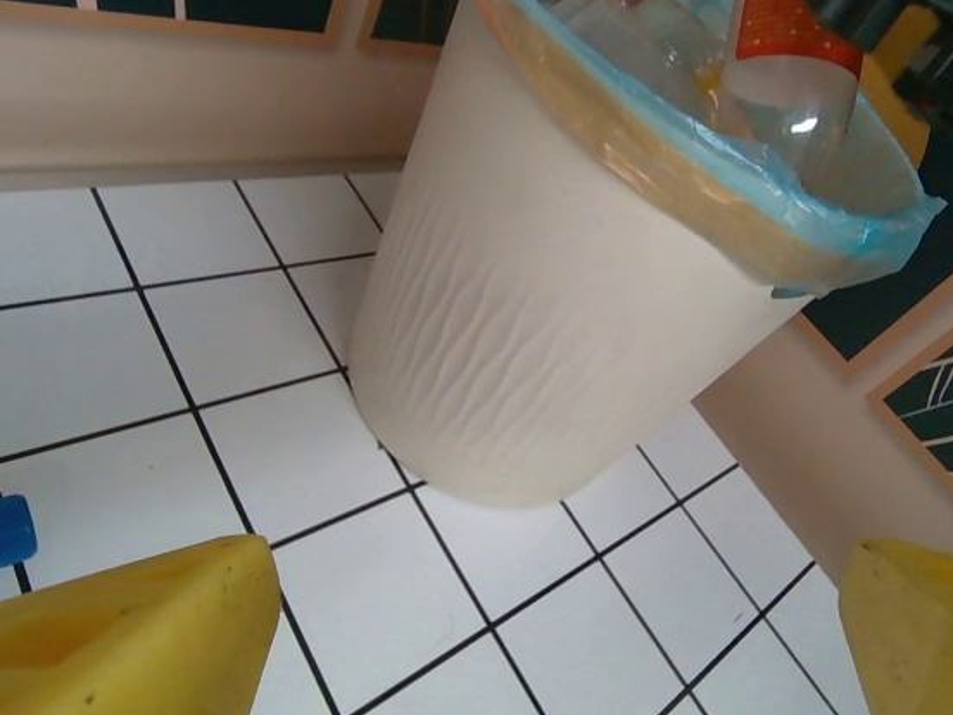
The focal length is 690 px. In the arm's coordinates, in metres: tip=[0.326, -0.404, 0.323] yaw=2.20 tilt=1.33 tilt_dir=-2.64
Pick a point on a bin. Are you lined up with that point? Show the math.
Bin: pixel (553, 301)
Going straight down, the gripper lands: below the image
Error right in the image ≈ 0.054 m
Error up in the image ≈ 0.197 m
Image right, in the arm's axes = (cos(yaw), sin(yaw)) = (cos(2.20), sin(2.20)) = (-0.589, 0.808)
Image up, in the arm's axes = (-sin(yaw), cos(yaw)) = (-0.808, -0.589)
Move = error right × image right + error up × image up = 0.054 × (-0.589, 0.808) + 0.197 × (-0.808, -0.589) = (-0.191, -0.072) m
Goal = tip + move = (0.326, -0.404) + (-0.191, -0.072) = (0.135, -0.476) m
Distance to move = √((-0.191)² + (-0.072)²) = 0.204 m
Lined up (within 0.02 m)? 0.204 ≥ 0.02, so no
